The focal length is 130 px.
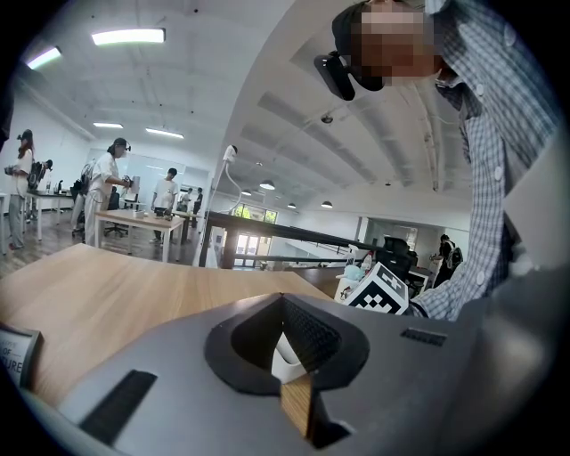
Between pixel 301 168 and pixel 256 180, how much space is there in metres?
2.230

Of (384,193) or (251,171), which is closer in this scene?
(384,193)

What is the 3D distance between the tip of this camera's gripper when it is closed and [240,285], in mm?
478

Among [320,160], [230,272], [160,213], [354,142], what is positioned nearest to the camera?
[230,272]

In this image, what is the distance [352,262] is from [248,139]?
450.9 cm

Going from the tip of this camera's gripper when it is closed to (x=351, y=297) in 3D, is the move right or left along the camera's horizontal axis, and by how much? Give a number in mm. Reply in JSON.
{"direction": "right", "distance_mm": 80}

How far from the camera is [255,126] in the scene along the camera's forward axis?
321.2cm

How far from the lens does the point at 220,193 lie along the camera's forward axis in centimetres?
558.6

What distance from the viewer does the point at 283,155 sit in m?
4.389

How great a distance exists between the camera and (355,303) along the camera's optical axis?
14.7 cm

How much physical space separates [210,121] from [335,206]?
5522 millimetres

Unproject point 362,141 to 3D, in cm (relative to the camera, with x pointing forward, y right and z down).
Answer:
(285.6, 206.2, -227.8)

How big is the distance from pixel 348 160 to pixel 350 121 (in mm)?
1640

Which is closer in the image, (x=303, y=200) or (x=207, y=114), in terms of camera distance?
(x=207, y=114)

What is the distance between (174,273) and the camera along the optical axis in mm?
427

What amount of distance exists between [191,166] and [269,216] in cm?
363.7

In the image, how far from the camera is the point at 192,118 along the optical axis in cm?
280.2

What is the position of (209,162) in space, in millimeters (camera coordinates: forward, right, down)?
(4181, -2655, -2354)

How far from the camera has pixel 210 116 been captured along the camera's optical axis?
276.2cm

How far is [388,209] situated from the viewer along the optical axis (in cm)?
426.7

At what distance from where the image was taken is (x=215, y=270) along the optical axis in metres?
0.583

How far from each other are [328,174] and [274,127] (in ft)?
9.151

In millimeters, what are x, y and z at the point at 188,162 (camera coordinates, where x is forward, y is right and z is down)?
(3841, -3334, -2296)

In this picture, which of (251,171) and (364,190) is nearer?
(364,190)

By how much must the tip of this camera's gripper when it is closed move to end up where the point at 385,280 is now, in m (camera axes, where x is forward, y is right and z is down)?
(0.030, 0.120, 0.014)

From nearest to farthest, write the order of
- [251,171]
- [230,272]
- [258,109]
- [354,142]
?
[230,272]
[258,109]
[354,142]
[251,171]

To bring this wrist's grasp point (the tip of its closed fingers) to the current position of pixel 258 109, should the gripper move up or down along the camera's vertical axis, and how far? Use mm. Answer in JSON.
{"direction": "up", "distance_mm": 2895}
